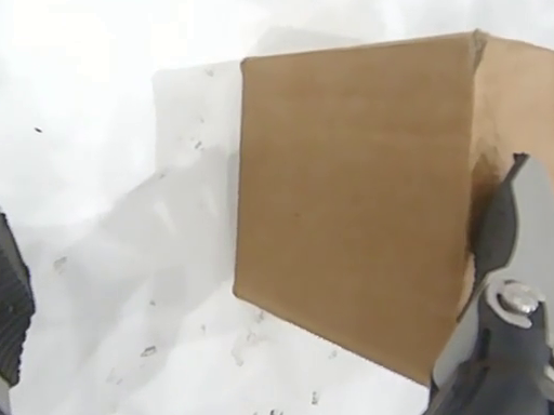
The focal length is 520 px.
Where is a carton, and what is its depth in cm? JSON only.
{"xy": [354, 204], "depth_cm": 13.4}
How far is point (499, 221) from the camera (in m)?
0.104
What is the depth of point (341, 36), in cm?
20.2
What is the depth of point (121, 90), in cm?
14.6
